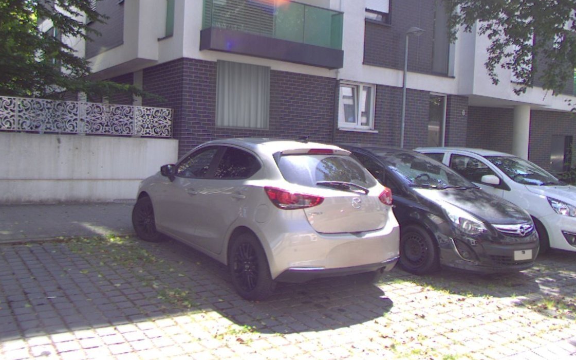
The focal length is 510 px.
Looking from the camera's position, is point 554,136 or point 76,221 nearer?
point 76,221

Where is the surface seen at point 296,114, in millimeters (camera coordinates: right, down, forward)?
(197, -1559, 12710)

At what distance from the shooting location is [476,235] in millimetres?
5937

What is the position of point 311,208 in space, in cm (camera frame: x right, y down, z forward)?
(20, 24, 459)

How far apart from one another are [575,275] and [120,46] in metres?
10.1

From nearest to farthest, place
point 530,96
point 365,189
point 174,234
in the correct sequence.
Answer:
point 365,189 → point 174,234 → point 530,96

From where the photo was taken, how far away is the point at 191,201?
18.3 ft

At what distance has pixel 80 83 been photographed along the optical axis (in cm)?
966

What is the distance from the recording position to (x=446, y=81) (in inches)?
639

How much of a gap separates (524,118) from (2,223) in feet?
58.6

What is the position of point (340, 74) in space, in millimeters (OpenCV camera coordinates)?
(1368, -2676, 13576)

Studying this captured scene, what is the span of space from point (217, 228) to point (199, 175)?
0.80m

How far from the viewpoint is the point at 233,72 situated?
11.6 metres

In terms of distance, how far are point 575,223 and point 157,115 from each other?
7.89 metres

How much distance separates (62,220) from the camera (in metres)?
7.18

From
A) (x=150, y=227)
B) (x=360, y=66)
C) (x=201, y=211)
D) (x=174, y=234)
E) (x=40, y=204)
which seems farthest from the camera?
(x=360, y=66)

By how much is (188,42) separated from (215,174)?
6106mm

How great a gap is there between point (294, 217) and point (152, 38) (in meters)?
8.45

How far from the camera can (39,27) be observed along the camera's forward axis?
33.1 feet

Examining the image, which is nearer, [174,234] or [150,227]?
[174,234]

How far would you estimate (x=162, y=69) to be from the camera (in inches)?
444

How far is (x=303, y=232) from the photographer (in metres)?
4.52
